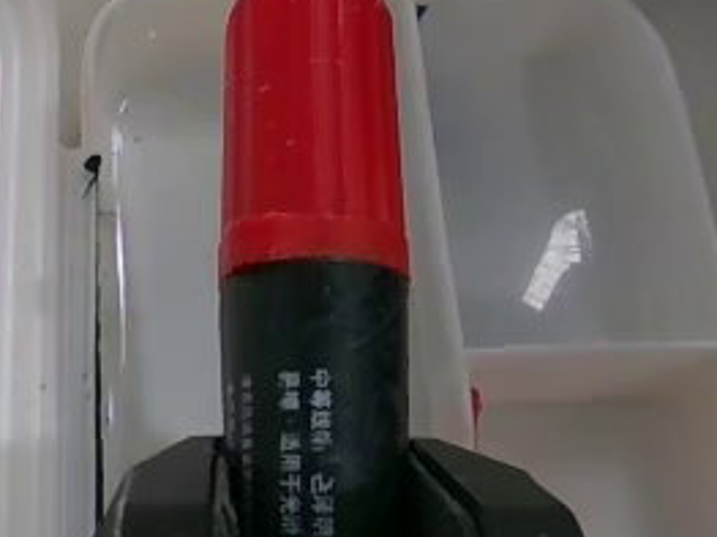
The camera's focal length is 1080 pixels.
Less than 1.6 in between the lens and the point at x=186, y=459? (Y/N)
N
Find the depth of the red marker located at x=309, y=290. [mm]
91 mm
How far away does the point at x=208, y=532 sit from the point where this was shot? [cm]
7.6 cm
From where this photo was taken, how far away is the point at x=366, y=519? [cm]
8.7 cm
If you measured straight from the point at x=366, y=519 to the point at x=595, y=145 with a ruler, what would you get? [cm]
9.9 cm
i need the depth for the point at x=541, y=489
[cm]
8.3 cm
